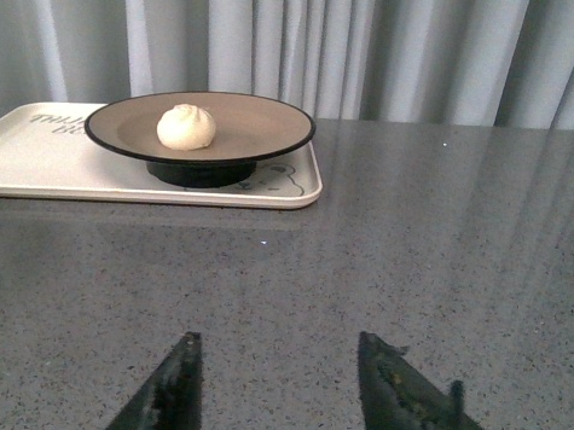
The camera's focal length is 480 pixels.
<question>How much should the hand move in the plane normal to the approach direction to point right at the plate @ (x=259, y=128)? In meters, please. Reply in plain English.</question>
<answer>In the gripper's frame, pointing the fingers straight at the plate @ (x=259, y=128) calls for a shift of 0.021 m to the right and 0.090 m down.</answer>
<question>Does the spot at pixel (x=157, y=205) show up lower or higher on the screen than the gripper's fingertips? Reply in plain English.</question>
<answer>The spot at pixel (x=157, y=205) is higher in the photo.</answer>
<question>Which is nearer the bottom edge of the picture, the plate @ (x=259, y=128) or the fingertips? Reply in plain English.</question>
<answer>The fingertips are nearer the bottom of the picture than the plate @ (x=259, y=128).</answer>
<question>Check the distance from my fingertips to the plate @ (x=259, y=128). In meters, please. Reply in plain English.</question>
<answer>Straight-line range from the fingertips to the plate @ (x=259, y=128): 0.449 m.</answer>
